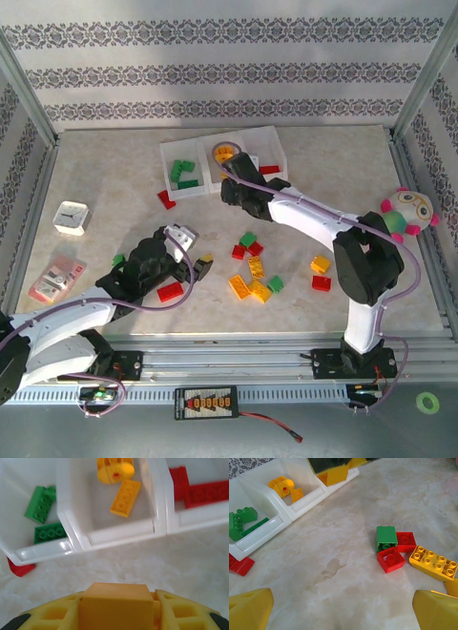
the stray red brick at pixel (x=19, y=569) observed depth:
0.24 metres.
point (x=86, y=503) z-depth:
0.24 metres.
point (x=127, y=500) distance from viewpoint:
0.23 metres.
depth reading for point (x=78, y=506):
0.19 metres.
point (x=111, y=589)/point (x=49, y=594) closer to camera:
Point (x=111, y=589).
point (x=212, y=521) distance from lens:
0.18 metres.
